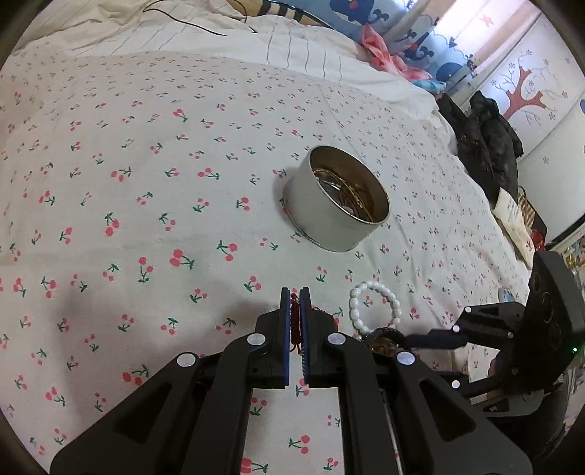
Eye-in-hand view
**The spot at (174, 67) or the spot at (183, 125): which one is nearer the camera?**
the spot at (183, 125)

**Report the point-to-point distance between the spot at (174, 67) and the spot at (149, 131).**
around 0.188 m

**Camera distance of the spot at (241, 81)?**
around 0.281 m

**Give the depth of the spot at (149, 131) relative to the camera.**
around 0.166 m

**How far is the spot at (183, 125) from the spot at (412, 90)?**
around 0.900 m

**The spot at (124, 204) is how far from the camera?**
around 0.136 m

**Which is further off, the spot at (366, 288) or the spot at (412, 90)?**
the spot at (412, 90)

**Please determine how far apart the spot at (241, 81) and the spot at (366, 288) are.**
around 0.336 m

